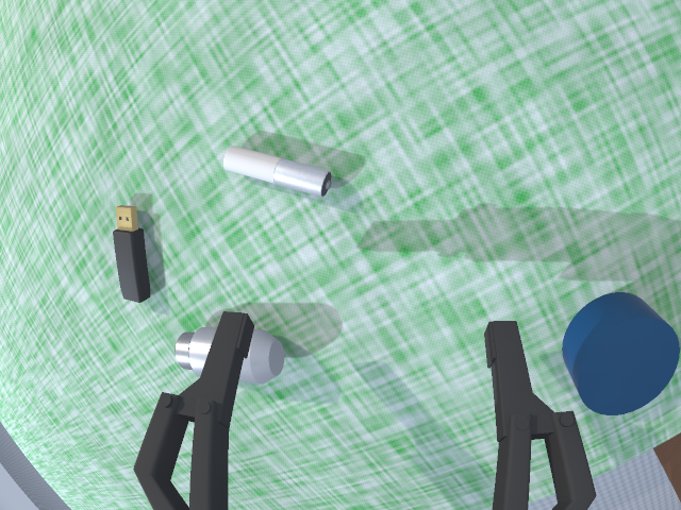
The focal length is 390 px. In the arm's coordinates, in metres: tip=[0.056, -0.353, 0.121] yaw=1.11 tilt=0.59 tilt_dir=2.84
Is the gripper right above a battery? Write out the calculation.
Battery: pixel (278, 170)
Spot straight below the gripper: (379, 294)
Gap right in the picture: about -0.038 m
Gap up in the picture: about 0.052 m
Picture right, in the arm's axes = (cos(yaw), sin(yaw)) = (cos(1.11), sin(1.11)) = (0.445, 0.896)
Picture up, in the arm's axes = (-sin(yaw), cos(yaw)) = (-0.896, 0.445)
Move = gap right * picture right + gap up * picture up = -0.038 * (0.445, 0.896) + 0.052 * (-0.896, 0.445) = (-0.064, -0.011) m
Target = tip + move = (0.056, -0.353) + (-0.064, -0.011) = (-0.008, -0.364) m
Distance to move = sqrt((-0.064)^2 + (-0.011)^2) = 0.065 m
Lined up (within 0.02 m)? 0.065 >= 0.02, so no
